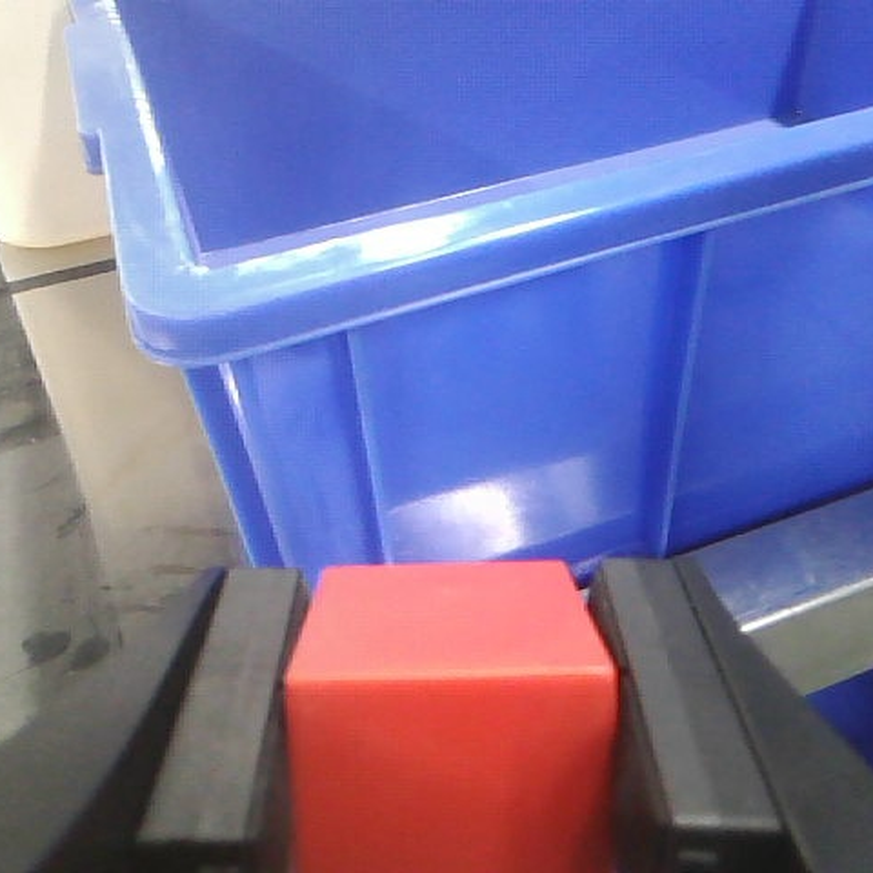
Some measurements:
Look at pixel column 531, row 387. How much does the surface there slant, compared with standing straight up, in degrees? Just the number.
2
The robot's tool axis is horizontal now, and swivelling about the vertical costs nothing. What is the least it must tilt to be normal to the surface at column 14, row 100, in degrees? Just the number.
7
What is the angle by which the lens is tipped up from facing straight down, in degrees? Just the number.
47
